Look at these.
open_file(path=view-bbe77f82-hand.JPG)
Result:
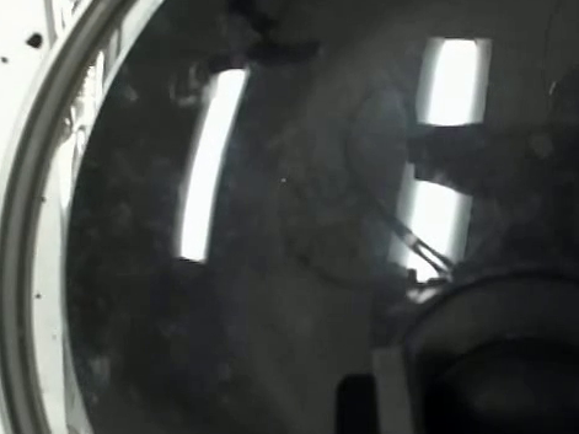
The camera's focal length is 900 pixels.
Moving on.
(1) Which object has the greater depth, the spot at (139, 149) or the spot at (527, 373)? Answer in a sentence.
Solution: The spot at (139, 149) is the more distant one.
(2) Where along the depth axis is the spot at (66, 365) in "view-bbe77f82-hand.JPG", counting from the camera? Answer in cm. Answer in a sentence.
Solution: It's roughly 22.9 cm from the lens.
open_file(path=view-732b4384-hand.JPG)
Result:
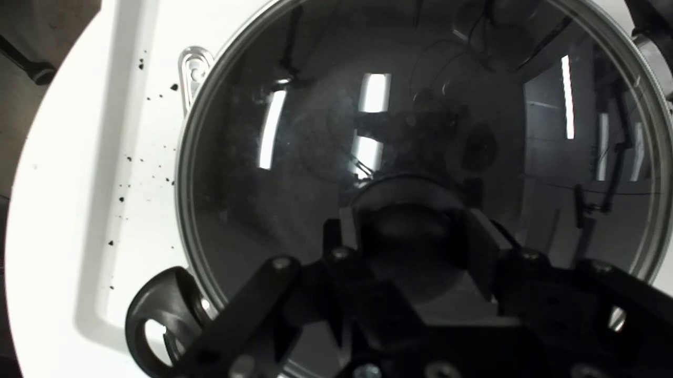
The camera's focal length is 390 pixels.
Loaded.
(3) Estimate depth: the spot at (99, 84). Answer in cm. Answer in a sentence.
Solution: The depth is 35.0 cm.
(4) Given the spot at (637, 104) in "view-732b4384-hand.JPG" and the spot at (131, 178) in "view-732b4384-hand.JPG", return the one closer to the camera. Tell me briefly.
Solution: The spot at (637, 104) in "view-732b4384-hand.JPG".
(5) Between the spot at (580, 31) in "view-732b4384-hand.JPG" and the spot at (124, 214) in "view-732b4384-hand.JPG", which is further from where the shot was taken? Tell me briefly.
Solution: The spot at (124, 214) in "view-732b4384-hand.JPG", I'd say.
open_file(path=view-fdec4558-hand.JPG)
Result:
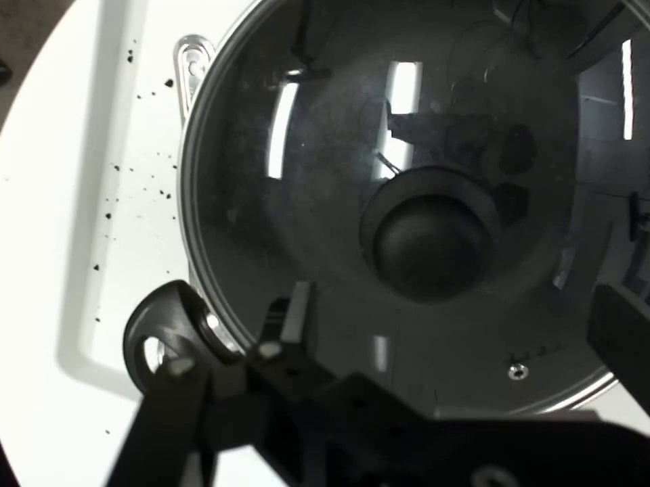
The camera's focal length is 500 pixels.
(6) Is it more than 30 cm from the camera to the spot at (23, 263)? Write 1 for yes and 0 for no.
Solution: 1
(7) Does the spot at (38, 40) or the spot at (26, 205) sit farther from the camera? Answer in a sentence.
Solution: That's the spot at (38, 40).
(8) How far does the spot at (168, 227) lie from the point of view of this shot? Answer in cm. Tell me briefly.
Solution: About 40.5 cm from the camera.
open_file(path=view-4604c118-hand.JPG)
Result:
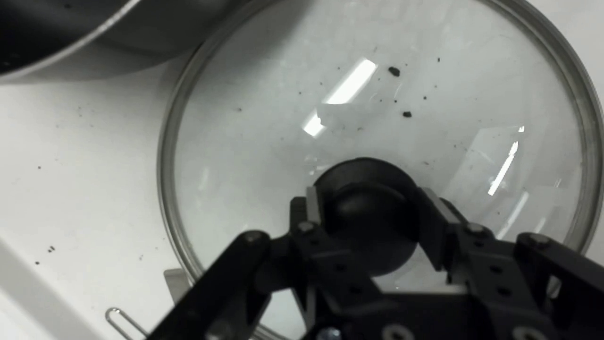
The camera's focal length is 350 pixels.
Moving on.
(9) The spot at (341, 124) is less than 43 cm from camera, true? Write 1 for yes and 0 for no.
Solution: 1
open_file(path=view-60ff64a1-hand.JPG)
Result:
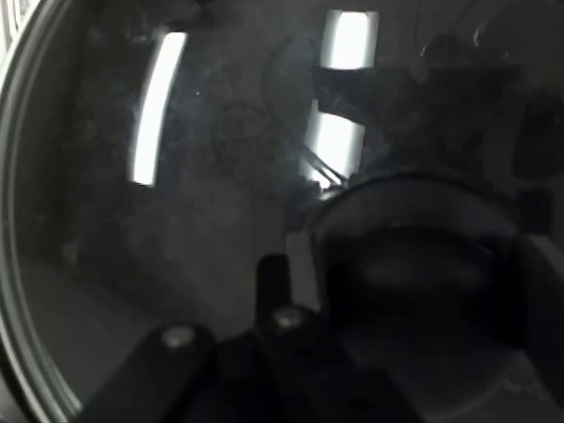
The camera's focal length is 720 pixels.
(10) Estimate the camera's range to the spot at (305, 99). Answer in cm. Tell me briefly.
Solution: Looks like 20.8 cm.
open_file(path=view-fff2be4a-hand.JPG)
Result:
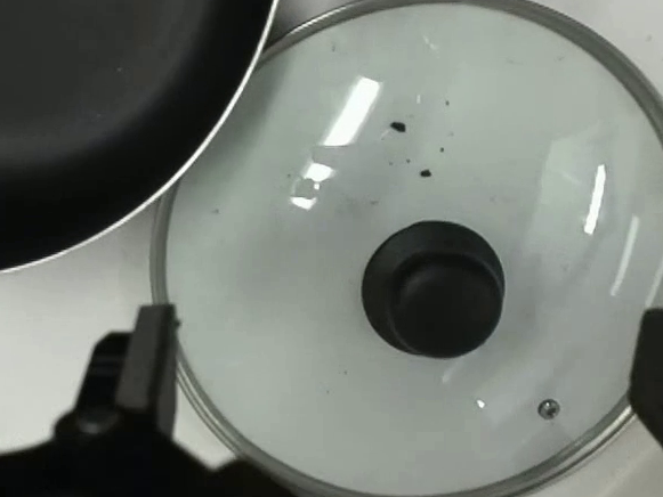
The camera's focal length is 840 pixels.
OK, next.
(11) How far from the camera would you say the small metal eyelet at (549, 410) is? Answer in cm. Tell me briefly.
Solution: 42.8 cm, roughly.
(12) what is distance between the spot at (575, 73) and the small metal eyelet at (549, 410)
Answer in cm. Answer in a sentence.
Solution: I get 16.4 cm.
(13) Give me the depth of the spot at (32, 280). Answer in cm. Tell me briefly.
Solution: Somewhere near 38.8 cm.
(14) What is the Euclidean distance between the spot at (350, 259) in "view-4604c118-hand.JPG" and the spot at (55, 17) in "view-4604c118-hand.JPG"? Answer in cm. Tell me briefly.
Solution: Close to 22.7 cm.
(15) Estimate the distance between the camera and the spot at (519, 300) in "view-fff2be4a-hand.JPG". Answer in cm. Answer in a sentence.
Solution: The depth is 41.0 cm.
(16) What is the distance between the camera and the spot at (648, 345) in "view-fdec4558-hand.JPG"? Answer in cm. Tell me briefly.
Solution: Roughly 12.5 cm from the viewpoint.
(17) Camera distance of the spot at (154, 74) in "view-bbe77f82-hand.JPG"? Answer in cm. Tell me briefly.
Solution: 22.1 cm or so.
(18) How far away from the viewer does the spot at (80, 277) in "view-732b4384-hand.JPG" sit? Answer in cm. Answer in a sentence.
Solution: I'd estimate 37.7 cm.
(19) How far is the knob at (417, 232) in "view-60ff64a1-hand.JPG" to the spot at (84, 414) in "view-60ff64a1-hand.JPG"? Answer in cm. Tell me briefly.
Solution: roughly 8.8 cm
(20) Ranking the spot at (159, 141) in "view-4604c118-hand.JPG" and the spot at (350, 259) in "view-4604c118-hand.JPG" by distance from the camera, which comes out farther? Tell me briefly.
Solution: Probably the spot at (159, 141) in "view-4604c118-hand.JPG".
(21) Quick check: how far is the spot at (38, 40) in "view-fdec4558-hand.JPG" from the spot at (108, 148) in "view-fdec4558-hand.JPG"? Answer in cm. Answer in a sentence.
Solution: The distance is about 108.0 cm.
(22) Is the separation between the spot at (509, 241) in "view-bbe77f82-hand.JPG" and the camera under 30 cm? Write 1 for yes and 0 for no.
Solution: 1
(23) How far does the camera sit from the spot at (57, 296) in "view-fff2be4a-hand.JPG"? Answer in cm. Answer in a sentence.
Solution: I'd estimate 39.1 cm.
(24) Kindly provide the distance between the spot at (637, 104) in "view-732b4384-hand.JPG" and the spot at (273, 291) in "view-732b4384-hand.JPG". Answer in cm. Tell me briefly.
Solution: Somewhere around 20.3 cm.
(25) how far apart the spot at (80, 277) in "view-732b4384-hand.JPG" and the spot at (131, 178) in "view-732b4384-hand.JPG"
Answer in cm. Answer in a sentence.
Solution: That's roughly 11.4 cm.
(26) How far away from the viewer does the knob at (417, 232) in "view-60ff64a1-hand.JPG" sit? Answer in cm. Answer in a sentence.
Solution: Its depth is about 16.2 cm.
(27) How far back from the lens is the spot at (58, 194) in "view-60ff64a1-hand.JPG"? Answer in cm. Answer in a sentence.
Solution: Its depth is about 21.7 cm.
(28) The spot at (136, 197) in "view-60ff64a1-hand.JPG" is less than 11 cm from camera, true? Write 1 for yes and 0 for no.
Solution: 0
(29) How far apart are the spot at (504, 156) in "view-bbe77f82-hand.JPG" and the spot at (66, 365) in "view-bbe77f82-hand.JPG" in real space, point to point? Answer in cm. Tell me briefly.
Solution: Just about 11.9 cm.
